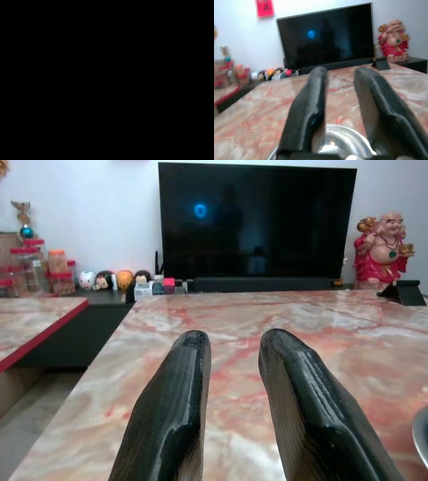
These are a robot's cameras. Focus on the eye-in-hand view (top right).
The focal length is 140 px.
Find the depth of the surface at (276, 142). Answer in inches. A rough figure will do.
That's 13in.
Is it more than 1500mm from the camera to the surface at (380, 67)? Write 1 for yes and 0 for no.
0
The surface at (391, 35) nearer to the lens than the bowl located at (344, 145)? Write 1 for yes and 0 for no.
0
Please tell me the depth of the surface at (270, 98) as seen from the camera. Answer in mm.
It's 610mm away.
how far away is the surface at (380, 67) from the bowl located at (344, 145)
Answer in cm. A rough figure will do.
I get 61cm.
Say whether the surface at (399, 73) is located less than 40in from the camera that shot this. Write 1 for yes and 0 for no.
1
